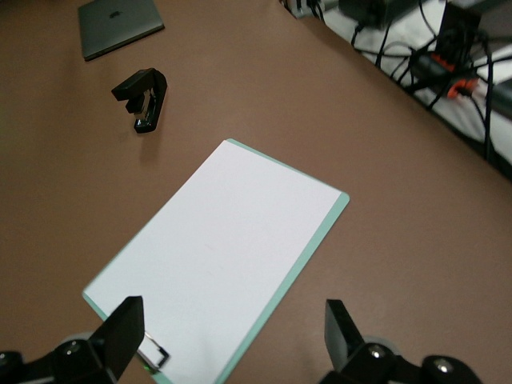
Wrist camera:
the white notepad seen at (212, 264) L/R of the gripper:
left
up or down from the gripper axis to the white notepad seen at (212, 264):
down
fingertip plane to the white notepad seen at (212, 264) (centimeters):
22
